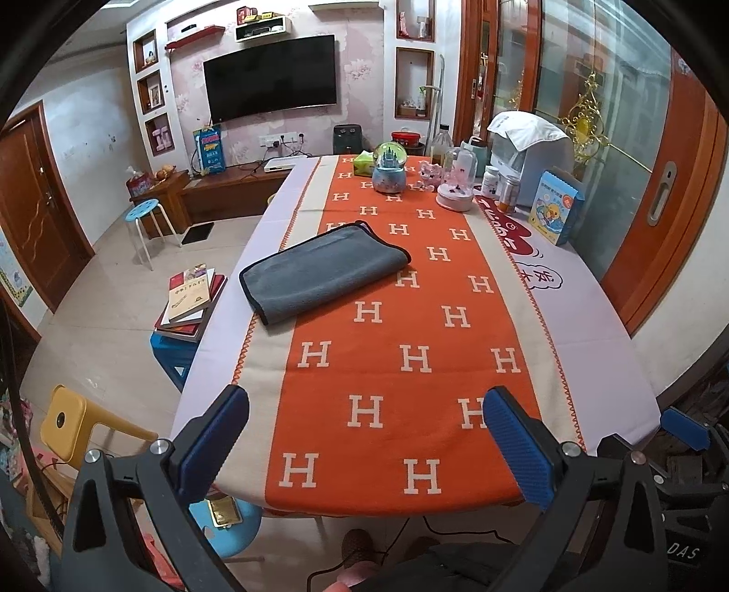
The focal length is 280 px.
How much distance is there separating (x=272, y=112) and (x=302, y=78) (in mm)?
416

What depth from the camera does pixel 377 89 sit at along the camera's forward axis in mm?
1745

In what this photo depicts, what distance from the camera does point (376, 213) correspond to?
2.295 feet

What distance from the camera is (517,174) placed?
0.686 metres

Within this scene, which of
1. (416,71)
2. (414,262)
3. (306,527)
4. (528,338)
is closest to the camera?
(528,338)

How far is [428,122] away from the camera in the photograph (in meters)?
1.864

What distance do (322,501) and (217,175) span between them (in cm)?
261.2

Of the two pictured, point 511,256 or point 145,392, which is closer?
point 511,256

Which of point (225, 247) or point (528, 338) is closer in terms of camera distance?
point (528, 338)

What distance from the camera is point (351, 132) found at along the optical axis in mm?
1831

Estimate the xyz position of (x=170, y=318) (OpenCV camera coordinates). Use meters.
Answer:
(-0.577, 0.030, 0.700)

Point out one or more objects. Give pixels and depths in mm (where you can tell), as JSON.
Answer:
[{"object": "orange H-patterned table runner", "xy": [410, 355], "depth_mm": 414}, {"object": "yellow stool", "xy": [68, 418]}, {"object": "white appliance", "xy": [531, 154], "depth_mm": 608}, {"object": "white-legged stool", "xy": [143, 213], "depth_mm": 1501}, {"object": "blue stool", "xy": [169, 352], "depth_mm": 753}, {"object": "grey towel", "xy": [318, 270], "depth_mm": 525}]

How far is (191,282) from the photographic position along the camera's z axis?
0.798 meters

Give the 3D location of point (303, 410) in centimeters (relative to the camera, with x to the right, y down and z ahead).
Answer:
(-8.0, 13.9, 35.5)

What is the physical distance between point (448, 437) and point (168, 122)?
2.968m

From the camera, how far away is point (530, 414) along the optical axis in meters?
0.335

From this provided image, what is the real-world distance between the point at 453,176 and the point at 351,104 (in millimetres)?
1771

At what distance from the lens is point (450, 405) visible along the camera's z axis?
357mm
